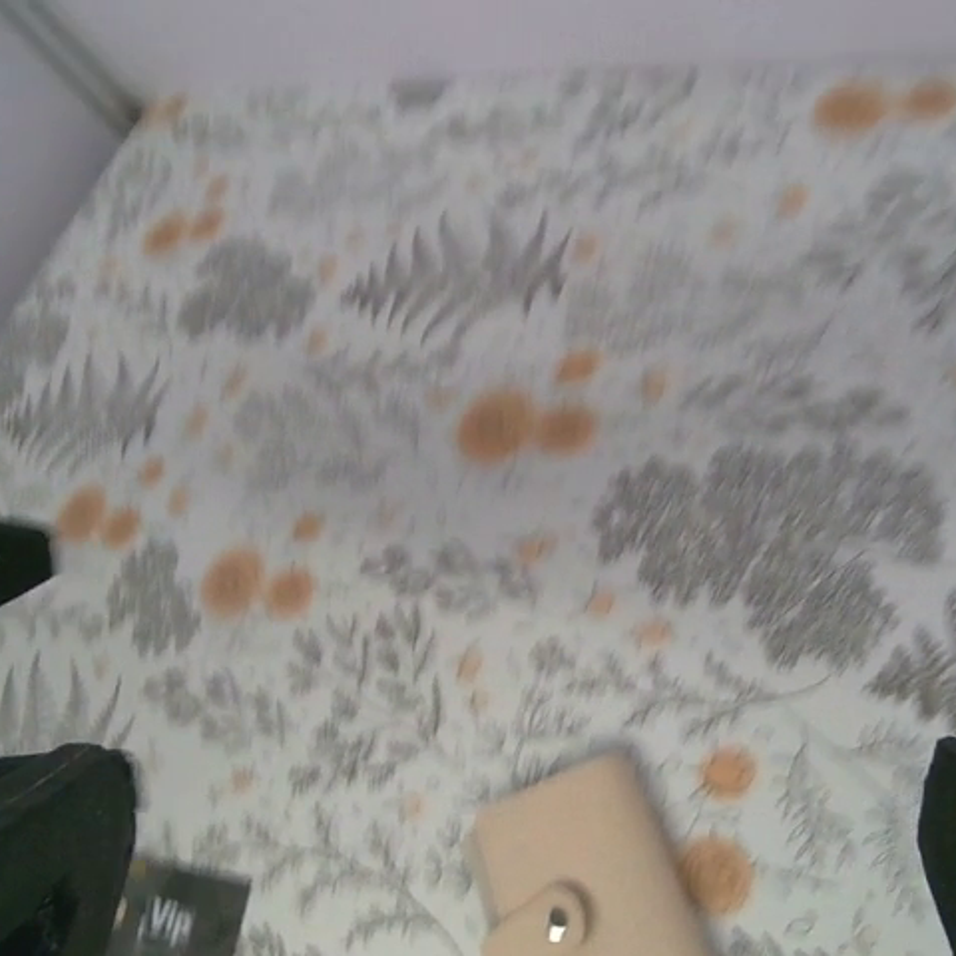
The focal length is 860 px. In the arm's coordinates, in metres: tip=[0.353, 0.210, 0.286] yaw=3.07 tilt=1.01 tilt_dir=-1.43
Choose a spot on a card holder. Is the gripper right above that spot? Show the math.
Card holder: at (572, 865)
Going straight down, the gripper lands at: (783, 930)
Offset right in the picture: about -0.075 m
Offset up in the picture: about 0.024 m
Picture right, in the arm's axes = (cos(yaw), sin(yaw)) = (cos(3.07), sin(3.07)) = (-0.997, 0.072)
Picture up, in the arm's axes = (-sin(yaw), cos(yaw)) = (-0.072, -0.997)
Move = offset right * picture right + offset up * picture up = -0.075 * (-0.997, 0.072) + 0.024 * (-0.072, -0.997) = (0.073, -0.029) m
New position = tip + move = (0.353, 0.210) + (0.073, -0.029) = (0.426, 0.181) m
Length of the move = sqrt(0.073^2 + (-0.029)^2) = 0.079 m
Lined up (within 0.02 m)? 0.079 >= 0.02, so no
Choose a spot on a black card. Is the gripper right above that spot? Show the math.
Black card: at (180, 907)
Going straight down, the gripper lands at: (783, 930)
Offset right in the picture: about -0.276 m
Offset up in the picture: about 0.013 m
Picture right, in the arm's axes = (cos(yaw), sin(yaw)) = (cos(3.07), sin(3.07)) = (-0.997, 0.072)
Picture up, in the arm's axes = (-sin(yaw), cos(yaw)) = (-0.072, -0.997)
Move = offset right * picture right + offset up * picture up = -0.276 * (-0.997, 0.072) + 0.013 * (-0.072, -0.997) = (0.274, -0.033) m
New position = tip + move = (0.353, 0.210) + (0.274, -0.033) = (0.627, 0.177) m
Length of the move = sqrt(0.274^2 + (-0.033)^2) = 0.276 m
Lined up (within 0.02 m)? 0.276 >= 0.02, so no
